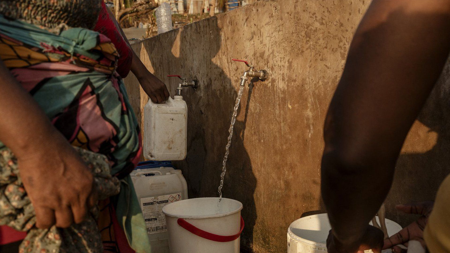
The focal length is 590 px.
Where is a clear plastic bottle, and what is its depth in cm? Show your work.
Position in the image: (163, 17)
Edge pixels: (163, 32), (164, 1)
Size in pixels = sqrt((164 - 163)**2 + (32 - 1)**2) = 31 px
Actual size ~ 15.2 cm
Distance = focal length * actual size / size in pixels = 590 * 15.2 / 31 = 289.3 cm
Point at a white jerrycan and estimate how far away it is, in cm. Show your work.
Position in the image: (165, 130)
Edge pixels: (162, 160), (169, 97)
Size in pixels = sqrt((169 - 162)**2 + (160 - 97)**2) = 63 px
Actual size ~ 23.9 cm
Distance = focal length * actual size / size in pixels = 590 * 23.9 / 63 = 223.8 cm
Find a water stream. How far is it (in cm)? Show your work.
Position in the image: (229, 141)
Edge pixels: (217, 210), (240, 85)
Size in pixels = sqrt((240 - 217)**2 + (210 - 85)**2) = 127 px
Actual size ~ 46.6 cm
Distance = focal length * actual size / size in pixels = 590 * 46.6 / 127 = 216.5 cm
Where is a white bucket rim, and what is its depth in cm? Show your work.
Position in the image: (317, 243)
Edge pixels: (287, 233), (401, 228)
Size in pixels = sqrt((401 - 287)**2 + (233 - 228)**2) = 114 px
Actual size ~ 32.5 cm
Distance = focal length * actual size / size in pixels = 590 * 32.5 / 114 = 168.2 cm
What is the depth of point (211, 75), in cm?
232.8
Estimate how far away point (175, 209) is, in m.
2.105
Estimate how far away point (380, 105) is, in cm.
113.2
